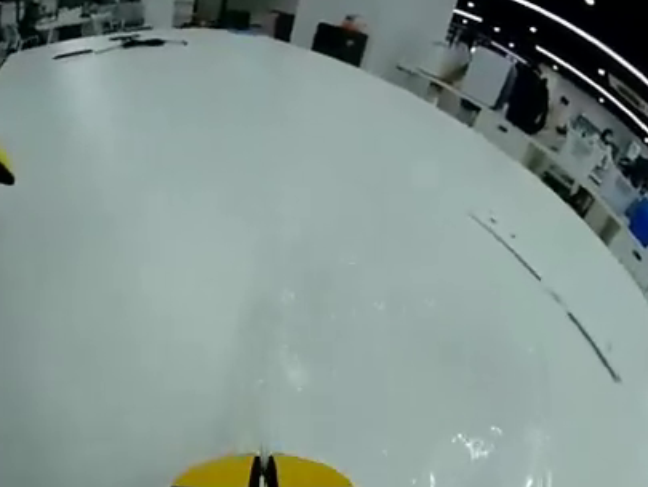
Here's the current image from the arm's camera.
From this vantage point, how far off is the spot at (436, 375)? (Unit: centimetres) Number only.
20.0
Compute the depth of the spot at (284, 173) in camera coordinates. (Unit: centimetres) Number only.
33.5
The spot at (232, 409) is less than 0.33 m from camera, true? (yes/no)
Yes
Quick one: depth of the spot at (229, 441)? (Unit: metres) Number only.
0.132
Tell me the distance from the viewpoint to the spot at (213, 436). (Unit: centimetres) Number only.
13.1
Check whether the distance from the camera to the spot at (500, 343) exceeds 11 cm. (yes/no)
Yes
